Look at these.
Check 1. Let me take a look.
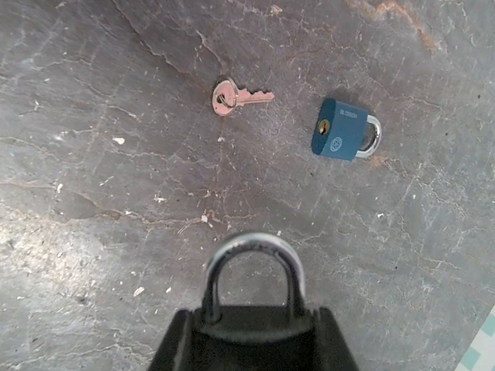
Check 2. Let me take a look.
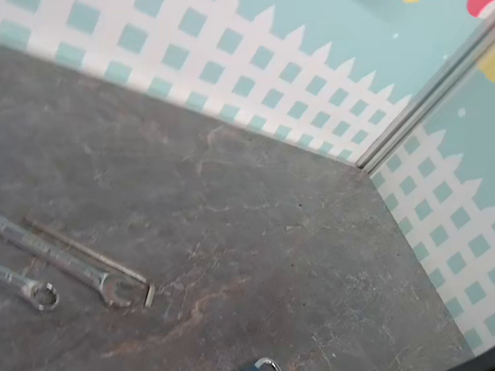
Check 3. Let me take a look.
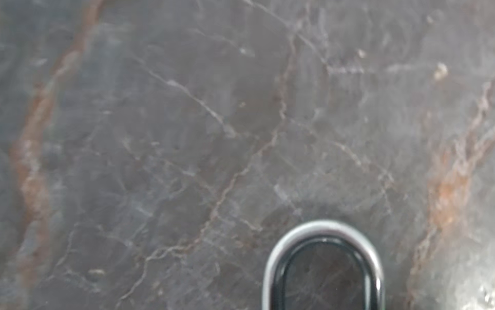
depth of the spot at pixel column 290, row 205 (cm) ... 9.4
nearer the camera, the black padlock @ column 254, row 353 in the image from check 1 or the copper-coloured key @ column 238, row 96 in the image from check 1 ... black padlock
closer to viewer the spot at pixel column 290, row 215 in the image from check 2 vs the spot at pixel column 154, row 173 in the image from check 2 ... spot at pixel column 154, row 173 in the image from check 2
